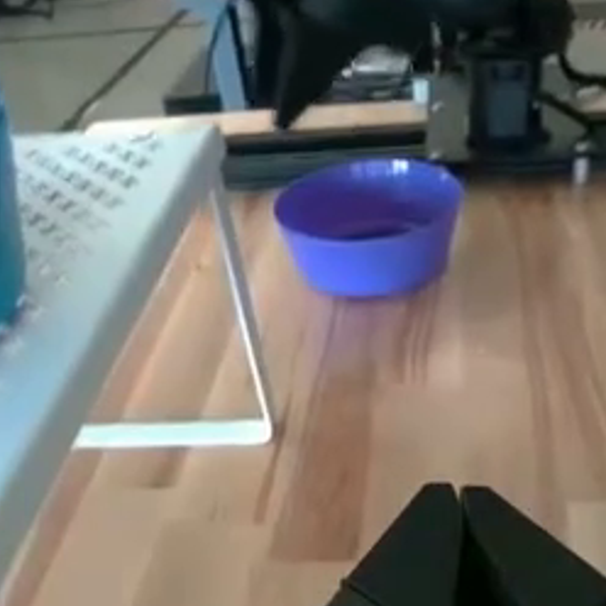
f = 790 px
how wide would u say the purple bowl is
a. 2 in
b. 8 in
c. 1 in
d. 4 in
d. 4 in
